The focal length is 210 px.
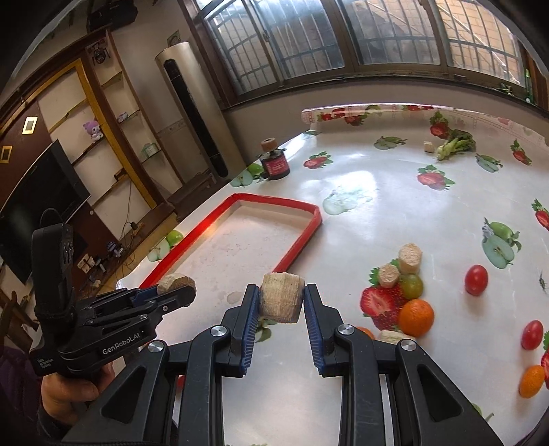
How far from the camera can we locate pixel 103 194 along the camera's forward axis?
4.763 ft

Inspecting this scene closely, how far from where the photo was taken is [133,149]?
154.1 centimetres

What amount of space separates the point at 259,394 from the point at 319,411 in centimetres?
6.2

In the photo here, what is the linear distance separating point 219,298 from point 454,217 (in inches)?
14.01

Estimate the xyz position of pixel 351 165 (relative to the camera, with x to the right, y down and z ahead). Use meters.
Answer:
(0.151, -0.148, 0.410)

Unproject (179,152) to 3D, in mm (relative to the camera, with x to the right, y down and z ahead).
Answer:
(-1049, -872, 1904)

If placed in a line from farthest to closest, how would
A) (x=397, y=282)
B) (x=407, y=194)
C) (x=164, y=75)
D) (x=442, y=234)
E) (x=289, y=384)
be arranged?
(x=164, y=75)
(x=407, y=194)
(x=442, y=234)
(x=397, y=282)
(x=289, y=384)

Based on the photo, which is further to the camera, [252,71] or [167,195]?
[167,195]

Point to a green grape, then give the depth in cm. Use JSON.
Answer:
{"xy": [411, 285], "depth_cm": 17.7}

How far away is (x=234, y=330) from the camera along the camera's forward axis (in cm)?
8.0

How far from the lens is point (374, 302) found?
0.657ft

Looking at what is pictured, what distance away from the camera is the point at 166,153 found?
1.70 meters

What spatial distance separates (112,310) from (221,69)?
2.29 m

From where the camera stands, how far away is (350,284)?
227 millimetres

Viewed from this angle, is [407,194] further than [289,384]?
Yes

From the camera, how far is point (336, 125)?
1.872ft

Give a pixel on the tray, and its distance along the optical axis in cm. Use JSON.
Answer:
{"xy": [298, 240], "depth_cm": 26.3}

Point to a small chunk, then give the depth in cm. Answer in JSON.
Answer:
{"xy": [427, 146], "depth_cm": 35.4}

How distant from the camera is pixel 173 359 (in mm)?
64

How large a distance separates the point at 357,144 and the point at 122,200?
2087 millimetres
